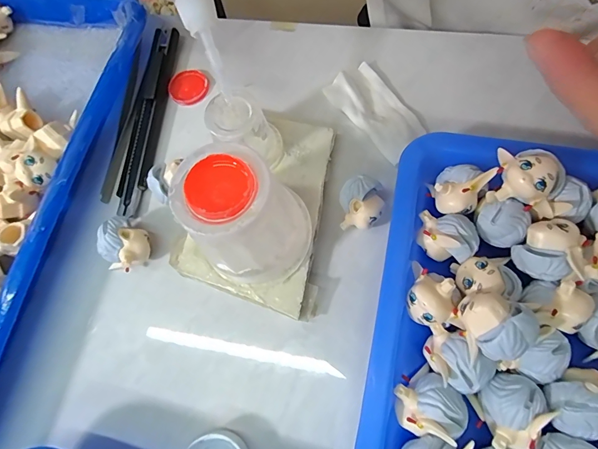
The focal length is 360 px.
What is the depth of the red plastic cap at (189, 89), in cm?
23.9
